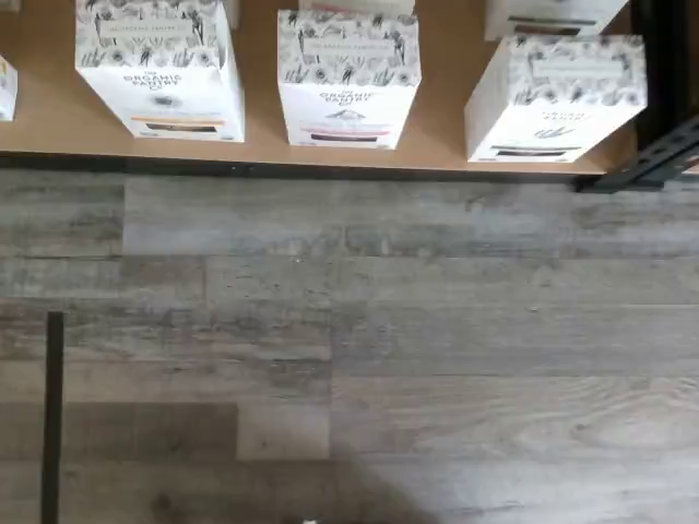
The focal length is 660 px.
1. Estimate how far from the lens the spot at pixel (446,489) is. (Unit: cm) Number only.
76.5
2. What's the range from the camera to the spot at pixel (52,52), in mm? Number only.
730
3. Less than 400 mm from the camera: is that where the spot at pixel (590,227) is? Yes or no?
No.
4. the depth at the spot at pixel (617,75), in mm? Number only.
566
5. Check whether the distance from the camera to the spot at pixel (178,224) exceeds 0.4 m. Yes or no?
Yes.
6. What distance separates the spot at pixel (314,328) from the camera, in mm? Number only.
781
